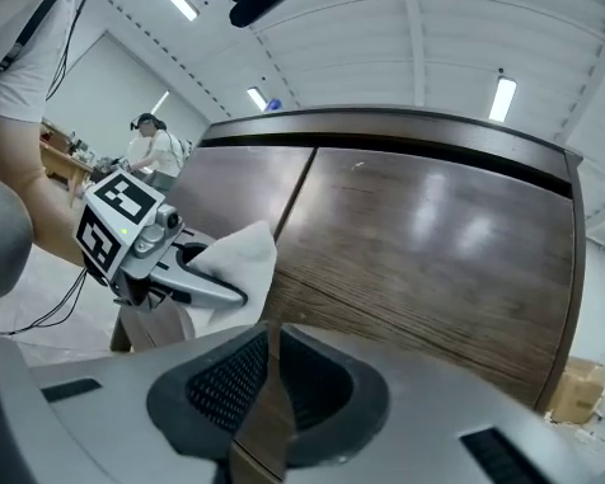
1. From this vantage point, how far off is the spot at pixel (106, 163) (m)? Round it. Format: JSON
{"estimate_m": 2.1}
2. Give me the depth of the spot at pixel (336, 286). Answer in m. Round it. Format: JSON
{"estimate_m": 0.2}
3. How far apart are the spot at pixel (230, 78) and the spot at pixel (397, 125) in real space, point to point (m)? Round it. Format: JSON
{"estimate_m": 3.8}
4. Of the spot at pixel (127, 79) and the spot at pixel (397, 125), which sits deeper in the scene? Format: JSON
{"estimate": "spot at pixel (127, 79)"}
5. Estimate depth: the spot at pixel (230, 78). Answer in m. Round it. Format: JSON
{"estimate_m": 2.5}
